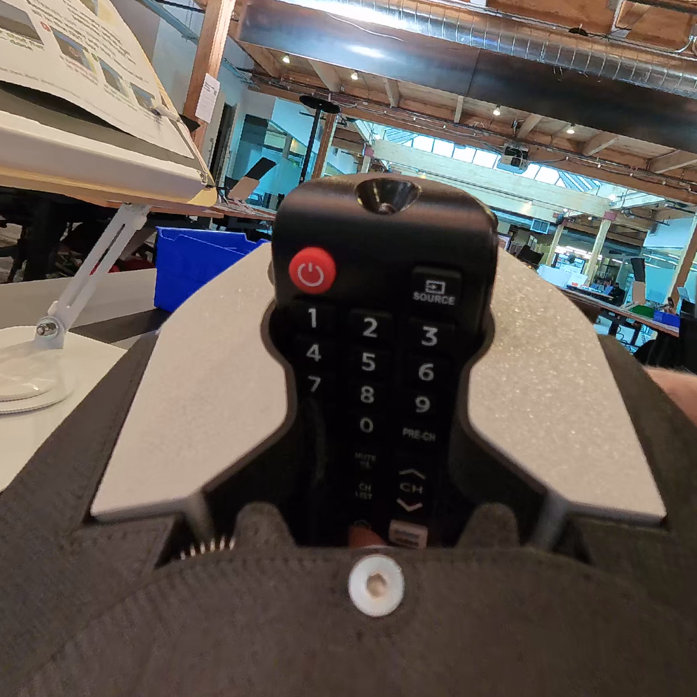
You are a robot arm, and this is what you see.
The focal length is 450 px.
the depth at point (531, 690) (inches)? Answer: It's about 2 inches away.
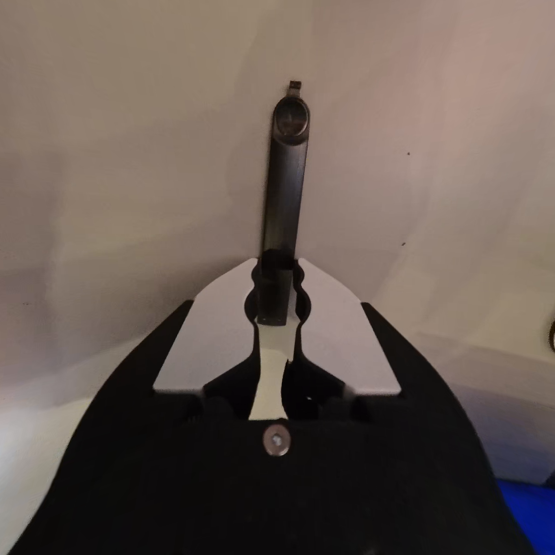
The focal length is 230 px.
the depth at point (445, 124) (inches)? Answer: It's about 5 inches away.
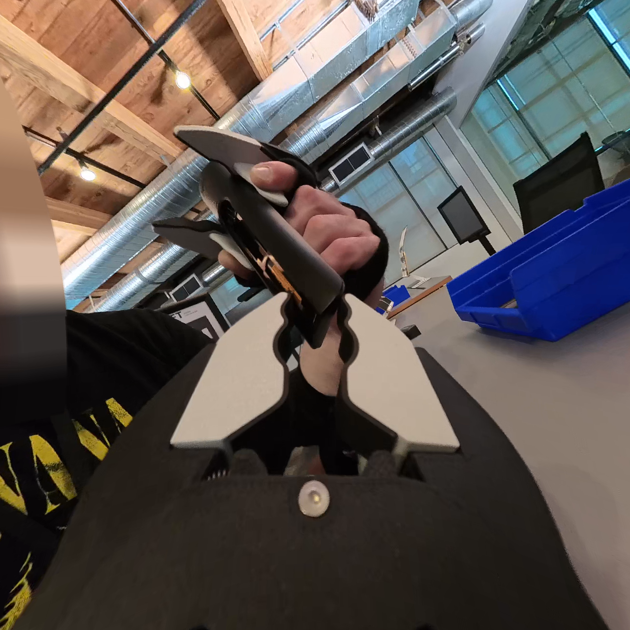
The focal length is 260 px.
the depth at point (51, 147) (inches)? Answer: It's about 88 inches away.
